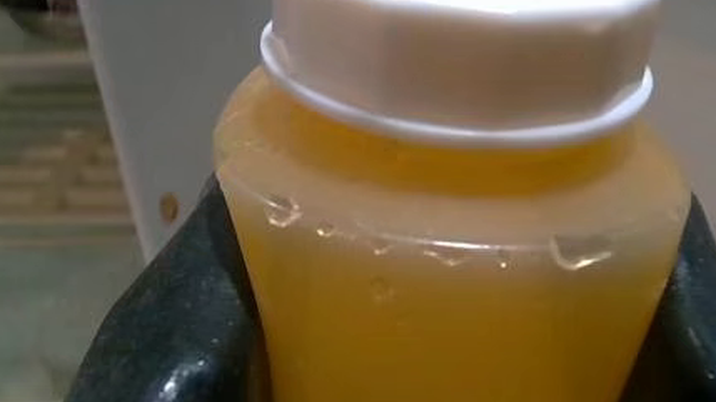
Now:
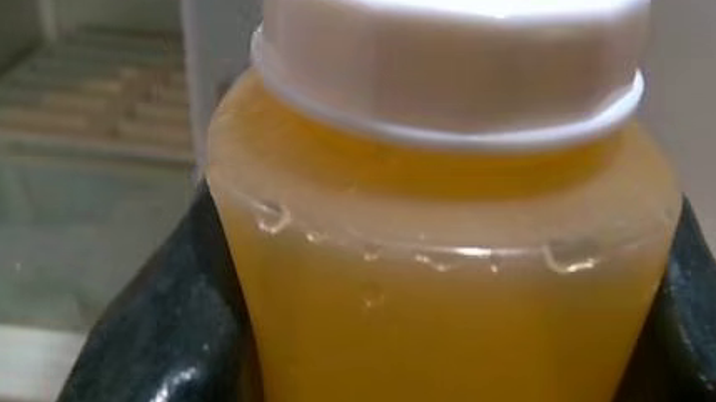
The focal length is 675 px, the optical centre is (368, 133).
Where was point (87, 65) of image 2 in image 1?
[26, 130]
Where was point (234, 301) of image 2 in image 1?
on the gripper
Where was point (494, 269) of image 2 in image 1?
moved
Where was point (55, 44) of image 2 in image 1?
out of view
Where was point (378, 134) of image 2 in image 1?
moved
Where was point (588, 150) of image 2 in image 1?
on the gripper
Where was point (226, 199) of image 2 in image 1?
on the gripper
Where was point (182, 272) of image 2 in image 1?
on the gripper
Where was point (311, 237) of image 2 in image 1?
moved
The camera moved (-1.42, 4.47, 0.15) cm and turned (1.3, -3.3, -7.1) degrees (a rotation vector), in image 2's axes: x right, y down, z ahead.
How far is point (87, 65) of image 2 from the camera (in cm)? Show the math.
In image 1: (26, 130)
Lens distortion: small
With the camera's turn undone = (26, 130) rotated by (-1.3, 3.3, 7.1) degrees = (76, 106)
Disparity in y = 106 - 65 = 41 px
Pixels from centre = 106 - 133 = -27 px
Depth = (focal length * move down - pixels from centre * move ahead) / disparity = (675 * 4.47 - (-27) * 0.15) / 41 = (3017.25 - (-4.05)) / 41 = 3021.3 / 41 = 73.7 cm
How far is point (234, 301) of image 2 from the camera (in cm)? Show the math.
In image 1: it moves with the camera, so can't triangulate
Depth ≈ 6.0 cm
